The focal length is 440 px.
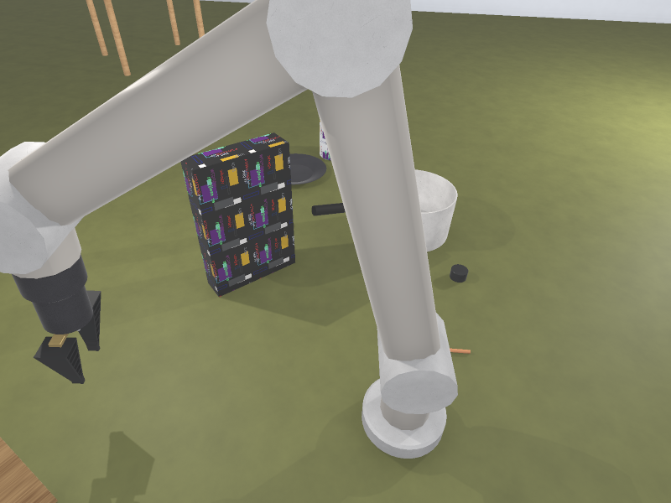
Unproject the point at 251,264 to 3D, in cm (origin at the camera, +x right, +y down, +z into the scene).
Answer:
(-17.7, 2.7, 92.1)

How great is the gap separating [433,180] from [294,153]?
1.572ft

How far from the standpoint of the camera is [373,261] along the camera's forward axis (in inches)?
17.98

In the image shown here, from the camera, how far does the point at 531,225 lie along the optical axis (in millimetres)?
1133

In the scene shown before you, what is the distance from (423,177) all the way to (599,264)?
1.499ft

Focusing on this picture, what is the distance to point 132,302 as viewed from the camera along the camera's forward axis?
0.90 m

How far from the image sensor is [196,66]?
13.53 inches

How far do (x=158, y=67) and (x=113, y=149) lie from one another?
0.08 meters

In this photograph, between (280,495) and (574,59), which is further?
(574,59)

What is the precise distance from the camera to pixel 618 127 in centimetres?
163.4

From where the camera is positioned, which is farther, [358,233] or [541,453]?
[541,453]

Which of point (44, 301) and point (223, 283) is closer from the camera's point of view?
point (44, 301)

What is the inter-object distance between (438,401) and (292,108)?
4.626 ft

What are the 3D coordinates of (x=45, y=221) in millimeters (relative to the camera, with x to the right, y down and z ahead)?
(-285, -29, 432)

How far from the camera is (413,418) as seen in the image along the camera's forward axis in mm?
636

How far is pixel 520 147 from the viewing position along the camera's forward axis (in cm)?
149.2

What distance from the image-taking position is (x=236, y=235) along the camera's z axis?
858 mm
